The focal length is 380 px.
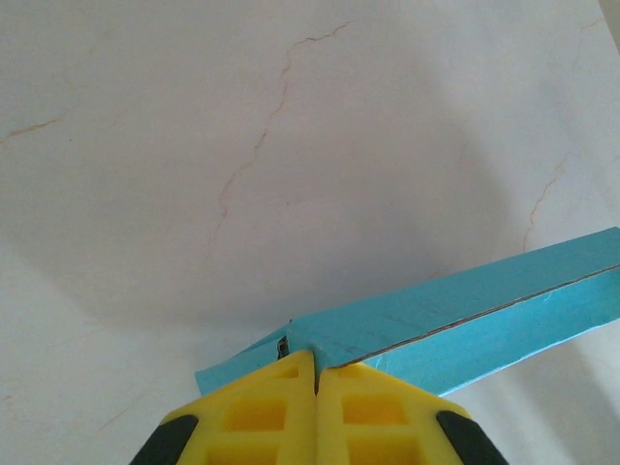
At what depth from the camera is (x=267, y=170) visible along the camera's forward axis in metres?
0.26

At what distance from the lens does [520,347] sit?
0.422 ft

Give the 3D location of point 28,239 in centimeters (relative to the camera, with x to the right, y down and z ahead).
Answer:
(-14.9, 0.4, 19.9)

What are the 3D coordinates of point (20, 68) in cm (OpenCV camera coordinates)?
(-16.5, -9.3, 21.5)

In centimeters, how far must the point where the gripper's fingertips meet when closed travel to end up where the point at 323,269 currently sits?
17.0

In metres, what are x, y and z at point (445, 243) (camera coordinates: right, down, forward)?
(0.110, 0.010, 0.310)

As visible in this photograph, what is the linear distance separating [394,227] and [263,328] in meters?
0.13

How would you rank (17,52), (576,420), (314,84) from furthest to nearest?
(576,420) → (314,84) → (17,52)

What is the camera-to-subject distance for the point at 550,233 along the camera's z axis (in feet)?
1.20

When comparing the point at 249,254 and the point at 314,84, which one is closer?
the point at 249,254

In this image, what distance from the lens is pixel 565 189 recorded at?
0.39m

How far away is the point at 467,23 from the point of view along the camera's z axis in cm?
38.2

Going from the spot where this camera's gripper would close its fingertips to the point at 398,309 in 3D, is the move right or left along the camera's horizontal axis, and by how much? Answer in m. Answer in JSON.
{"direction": "right", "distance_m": 0.026}

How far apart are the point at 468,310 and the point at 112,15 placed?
0.889 feet

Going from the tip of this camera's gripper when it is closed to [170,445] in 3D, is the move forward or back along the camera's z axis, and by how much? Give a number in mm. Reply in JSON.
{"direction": "back", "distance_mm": 38}

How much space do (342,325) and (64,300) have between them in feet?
0.55

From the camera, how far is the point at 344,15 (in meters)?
0.32

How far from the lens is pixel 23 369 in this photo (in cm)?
18.7

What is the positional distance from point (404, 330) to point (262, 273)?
15.3 cm

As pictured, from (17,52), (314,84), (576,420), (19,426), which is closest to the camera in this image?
(19,426)

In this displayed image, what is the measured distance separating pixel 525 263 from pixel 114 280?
20.5 centimetres

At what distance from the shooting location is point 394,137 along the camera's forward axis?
31.3 cm

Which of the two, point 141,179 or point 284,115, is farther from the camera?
point 284,115

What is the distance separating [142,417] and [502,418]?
262 mm

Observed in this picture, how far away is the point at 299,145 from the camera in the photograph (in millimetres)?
276

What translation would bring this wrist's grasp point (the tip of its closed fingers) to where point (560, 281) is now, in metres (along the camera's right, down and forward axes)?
(0.087, -0.017, 0.040)

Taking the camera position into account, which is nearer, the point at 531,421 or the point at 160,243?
the point at 160,243
